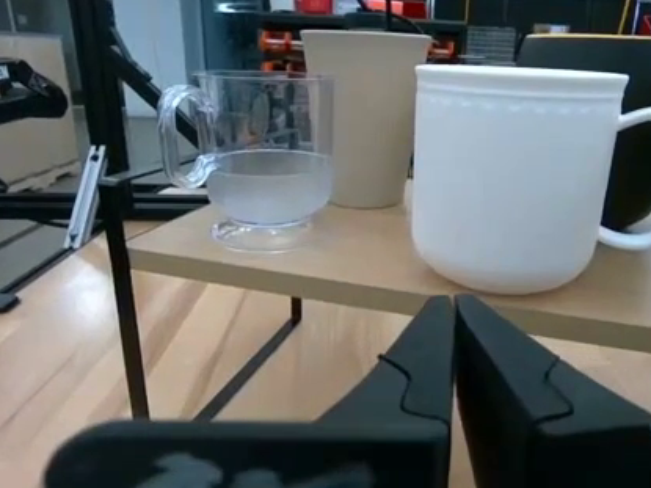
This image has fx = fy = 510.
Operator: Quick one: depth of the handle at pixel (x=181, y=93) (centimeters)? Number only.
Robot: 21.7
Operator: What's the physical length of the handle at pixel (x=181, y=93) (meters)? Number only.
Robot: 0.044
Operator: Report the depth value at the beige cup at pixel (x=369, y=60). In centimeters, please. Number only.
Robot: 28.8
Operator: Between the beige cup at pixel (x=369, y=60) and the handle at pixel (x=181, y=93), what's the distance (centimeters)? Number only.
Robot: 11.1
